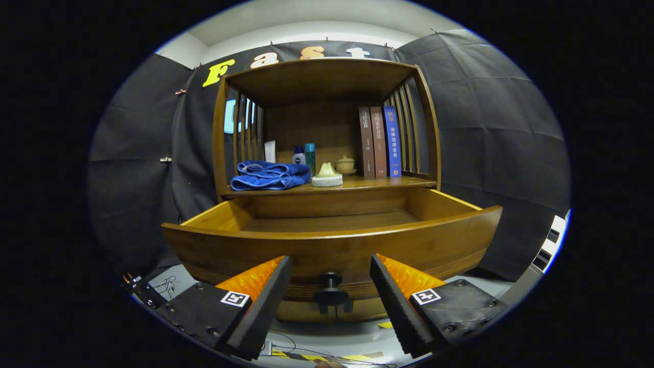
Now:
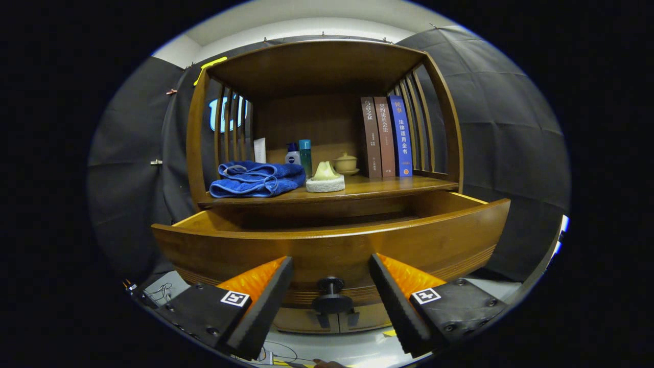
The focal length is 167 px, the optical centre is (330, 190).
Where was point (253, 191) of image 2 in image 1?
[270, 185]
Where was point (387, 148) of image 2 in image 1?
[379, 152]
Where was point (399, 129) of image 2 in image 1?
[391, 135]
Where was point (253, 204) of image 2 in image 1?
[269, 195]
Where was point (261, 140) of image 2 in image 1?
[272, 142]
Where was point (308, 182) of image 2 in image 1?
[313, 178]
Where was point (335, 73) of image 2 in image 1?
[337, 85]
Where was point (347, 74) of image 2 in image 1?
[347, 86]
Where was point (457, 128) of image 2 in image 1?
[436, 135]
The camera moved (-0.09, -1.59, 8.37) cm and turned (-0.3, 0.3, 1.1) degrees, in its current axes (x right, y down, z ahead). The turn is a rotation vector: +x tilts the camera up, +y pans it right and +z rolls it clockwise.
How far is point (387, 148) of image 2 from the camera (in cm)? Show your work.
Same point in image 1: (379, 152)
Lens distortion: too large to triangulate
Estimated depth ≈ 42.3 cm
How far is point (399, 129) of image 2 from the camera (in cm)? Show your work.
Same point in image 1: (391, 135)
Lens distortion: too large to triangulate
Estimated depth ≈ 39.1 cm
